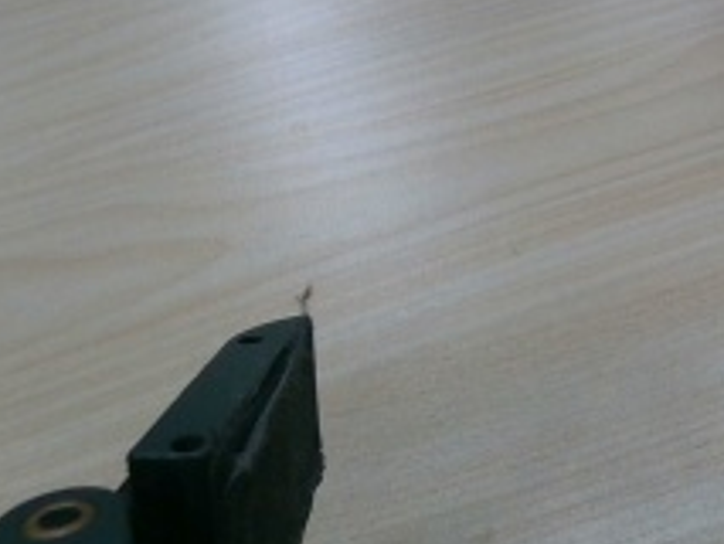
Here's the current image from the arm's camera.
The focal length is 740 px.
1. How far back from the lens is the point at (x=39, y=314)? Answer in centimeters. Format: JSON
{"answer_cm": 18.1}
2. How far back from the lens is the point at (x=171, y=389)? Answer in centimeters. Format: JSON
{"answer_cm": 15.8}
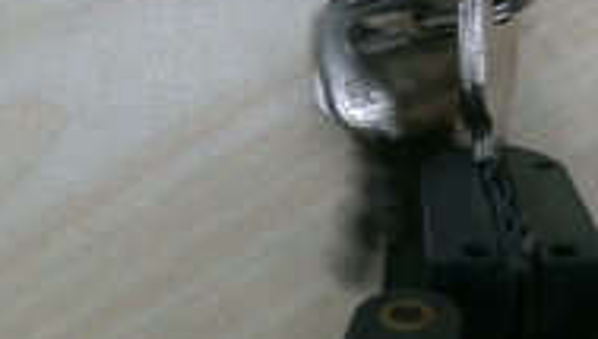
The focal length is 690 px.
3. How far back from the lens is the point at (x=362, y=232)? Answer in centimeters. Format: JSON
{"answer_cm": 11.7}
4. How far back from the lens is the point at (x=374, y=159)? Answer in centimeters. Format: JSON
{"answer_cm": 10.2}
